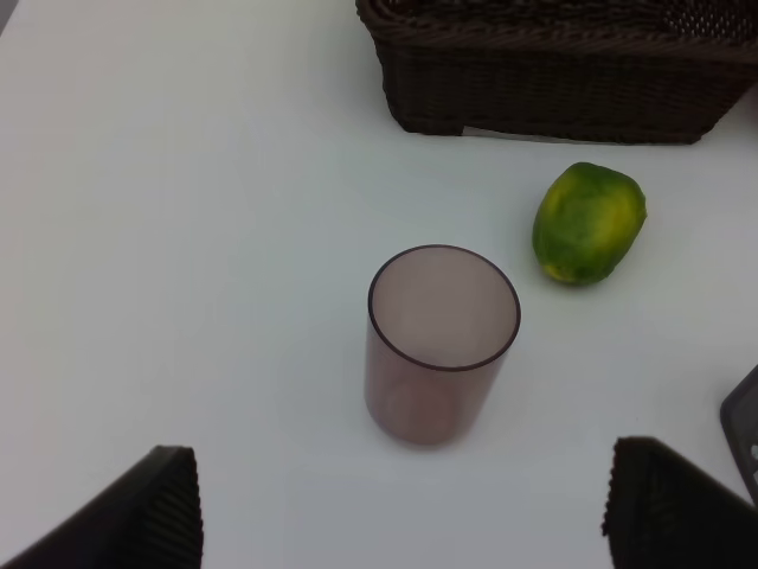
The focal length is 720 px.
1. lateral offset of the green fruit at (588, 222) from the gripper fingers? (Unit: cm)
right 11.9
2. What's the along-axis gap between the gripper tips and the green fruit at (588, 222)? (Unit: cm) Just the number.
30.7
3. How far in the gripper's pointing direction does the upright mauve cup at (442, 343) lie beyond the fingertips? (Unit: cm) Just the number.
24.2
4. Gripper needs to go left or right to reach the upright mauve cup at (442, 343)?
right
